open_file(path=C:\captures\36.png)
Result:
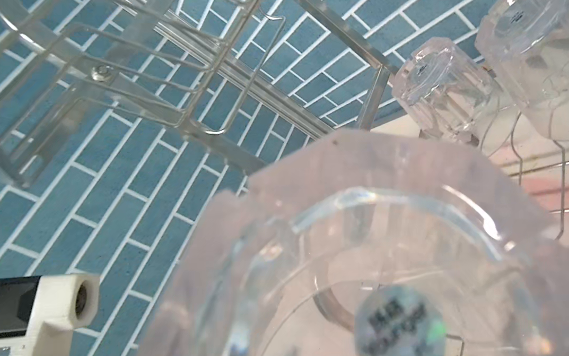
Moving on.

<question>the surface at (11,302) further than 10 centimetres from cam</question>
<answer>Yes</answer>
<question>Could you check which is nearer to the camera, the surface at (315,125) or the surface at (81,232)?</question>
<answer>The surface at (81,232)</answer>
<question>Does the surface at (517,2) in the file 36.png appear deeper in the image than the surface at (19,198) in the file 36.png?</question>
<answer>No</answer>
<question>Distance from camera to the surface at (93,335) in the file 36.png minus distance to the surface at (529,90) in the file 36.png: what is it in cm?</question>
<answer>Approx. 40.8 centimetres</answer>
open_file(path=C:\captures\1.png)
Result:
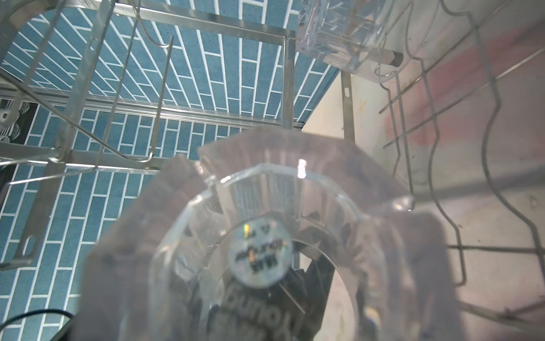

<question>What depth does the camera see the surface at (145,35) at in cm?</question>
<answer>Approx. 39.2 centimetres</answer>
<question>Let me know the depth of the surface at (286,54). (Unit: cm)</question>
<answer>Approx. 21.3 centimetres</answer>
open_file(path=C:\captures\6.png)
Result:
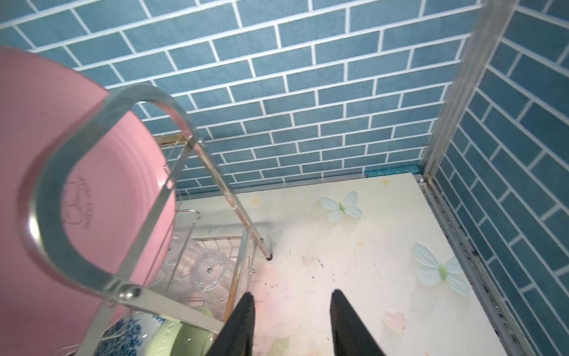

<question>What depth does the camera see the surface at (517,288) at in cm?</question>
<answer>Approx. 36.5 centimetres</answer>
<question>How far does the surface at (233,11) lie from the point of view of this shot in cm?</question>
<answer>Approx. 34.9 centimetres</answer>
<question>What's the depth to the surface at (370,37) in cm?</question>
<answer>Approx. 37.6 centimetres</answer>
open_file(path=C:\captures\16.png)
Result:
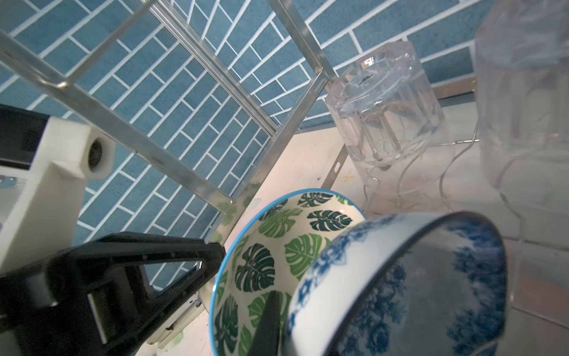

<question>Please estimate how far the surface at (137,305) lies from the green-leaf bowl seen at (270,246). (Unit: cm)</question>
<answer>Approx. 9.1 centimetres</answer>
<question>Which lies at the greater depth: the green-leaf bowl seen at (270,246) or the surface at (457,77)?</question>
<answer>The surface at (457,77)</answer>
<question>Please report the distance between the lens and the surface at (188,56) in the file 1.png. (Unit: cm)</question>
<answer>Approx. 44.0 centimetres</answer>
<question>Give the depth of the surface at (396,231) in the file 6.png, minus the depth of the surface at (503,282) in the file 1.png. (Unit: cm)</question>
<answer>34.4 centimetres</answer>
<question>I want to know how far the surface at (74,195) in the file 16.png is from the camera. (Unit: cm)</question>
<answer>Approx. 13.1 centimetres</answer>
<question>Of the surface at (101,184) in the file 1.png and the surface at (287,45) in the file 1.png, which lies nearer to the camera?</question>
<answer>The surface at (287,45) in the file 1.png</answer>
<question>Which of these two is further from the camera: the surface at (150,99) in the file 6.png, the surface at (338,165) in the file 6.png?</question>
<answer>The surface at (338,165) in the file 6.png</answer>
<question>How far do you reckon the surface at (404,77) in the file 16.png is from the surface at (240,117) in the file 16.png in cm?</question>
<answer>Approx. 53.6 centimetres</answer>
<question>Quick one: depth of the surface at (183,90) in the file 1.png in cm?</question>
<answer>Approx. 55.6 centimetres</answer>
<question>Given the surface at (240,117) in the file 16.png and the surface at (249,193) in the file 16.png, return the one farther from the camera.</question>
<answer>The surface at (240,117) in the file 16.png</answer>
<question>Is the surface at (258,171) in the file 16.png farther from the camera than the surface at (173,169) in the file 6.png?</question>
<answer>No</answer>
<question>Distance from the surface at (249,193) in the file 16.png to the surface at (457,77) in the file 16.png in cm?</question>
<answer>Approx. 31.6 centimetres</answer>
